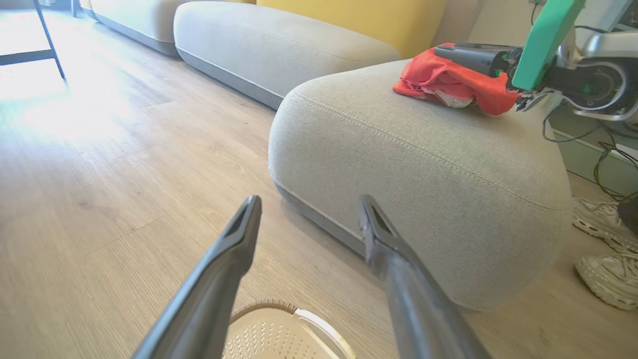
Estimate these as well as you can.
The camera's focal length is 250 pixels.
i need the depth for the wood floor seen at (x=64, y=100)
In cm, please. About 94.1 cm
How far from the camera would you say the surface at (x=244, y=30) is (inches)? About 40.6 in
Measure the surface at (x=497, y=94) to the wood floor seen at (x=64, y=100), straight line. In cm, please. About 143.5 cm
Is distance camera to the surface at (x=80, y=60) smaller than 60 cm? No
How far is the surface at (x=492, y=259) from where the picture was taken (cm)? About 36.5 cm
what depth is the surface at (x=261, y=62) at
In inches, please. About 40.8 in
